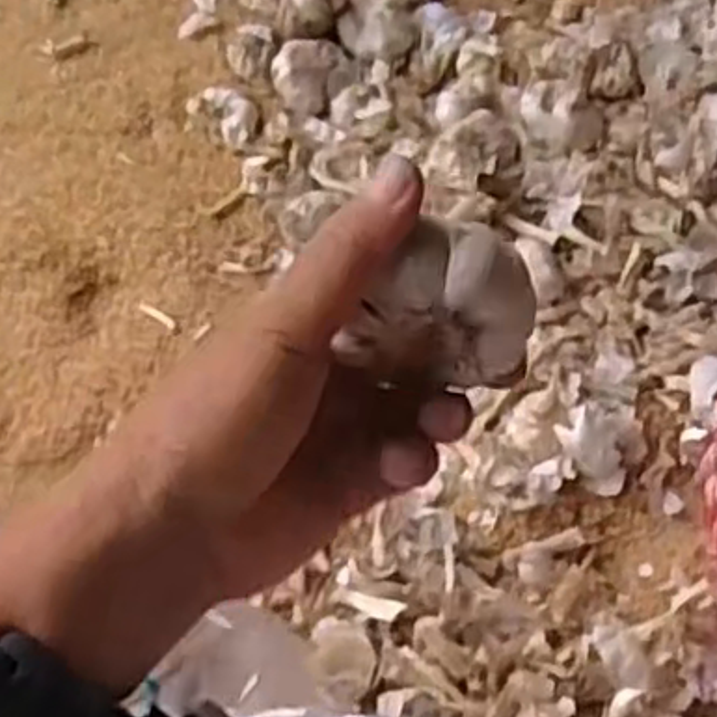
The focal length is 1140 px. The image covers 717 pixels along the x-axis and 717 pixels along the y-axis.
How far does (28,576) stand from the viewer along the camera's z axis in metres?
0.307

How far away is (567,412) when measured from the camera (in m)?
0.830

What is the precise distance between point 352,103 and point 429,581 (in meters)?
0.441

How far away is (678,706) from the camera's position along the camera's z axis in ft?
2.434

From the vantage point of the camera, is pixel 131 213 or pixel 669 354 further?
pixel 131 213

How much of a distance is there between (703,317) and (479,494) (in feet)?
0.743

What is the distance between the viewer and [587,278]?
0.890 m

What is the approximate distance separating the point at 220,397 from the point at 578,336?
23.38 inches

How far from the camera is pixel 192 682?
2.196 ft

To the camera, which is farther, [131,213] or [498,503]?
[131,213]

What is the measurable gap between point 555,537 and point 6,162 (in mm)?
601

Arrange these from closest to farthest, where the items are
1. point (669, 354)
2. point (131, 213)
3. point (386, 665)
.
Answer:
point (386, 665) < point (669, 354) < point (131, 213)

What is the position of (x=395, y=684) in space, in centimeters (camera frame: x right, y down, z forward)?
(2.6, 21.1, 75.1)

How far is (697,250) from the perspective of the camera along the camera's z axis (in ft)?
2.888

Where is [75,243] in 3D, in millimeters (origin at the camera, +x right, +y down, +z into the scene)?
(-234, -98, 999)

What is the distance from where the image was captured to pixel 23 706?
29.9 cm

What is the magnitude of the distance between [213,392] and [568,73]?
77.5cm

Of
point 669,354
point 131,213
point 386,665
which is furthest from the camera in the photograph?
point 131,213

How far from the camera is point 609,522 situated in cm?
83.2

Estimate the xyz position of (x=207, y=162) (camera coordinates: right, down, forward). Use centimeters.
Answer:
(-13.0, -17.4, 103.0)

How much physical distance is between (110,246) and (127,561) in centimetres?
71.1

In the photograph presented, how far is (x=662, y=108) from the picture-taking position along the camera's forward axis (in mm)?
984

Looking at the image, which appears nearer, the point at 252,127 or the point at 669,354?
the point at 669,354
